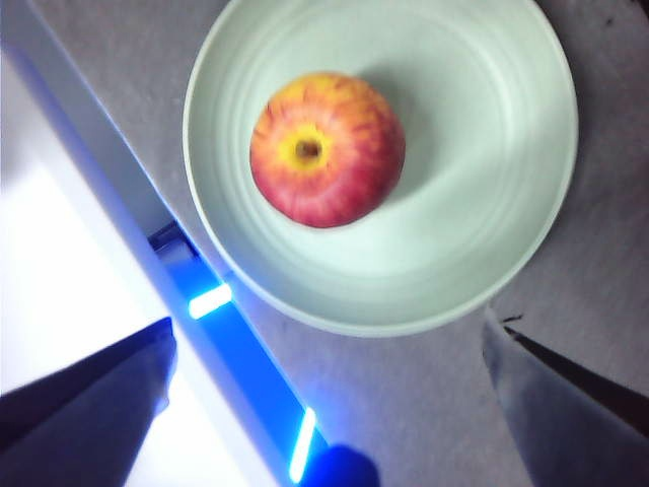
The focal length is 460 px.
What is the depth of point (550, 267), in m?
0.25
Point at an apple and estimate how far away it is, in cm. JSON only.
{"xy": [328, 149], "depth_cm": 19.6}
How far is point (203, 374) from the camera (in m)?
0.31
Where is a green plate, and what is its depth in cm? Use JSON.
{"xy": [478, 245], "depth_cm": 24.9}
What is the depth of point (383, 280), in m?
0.27
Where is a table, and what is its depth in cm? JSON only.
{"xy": [597, 335], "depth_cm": 25.5}
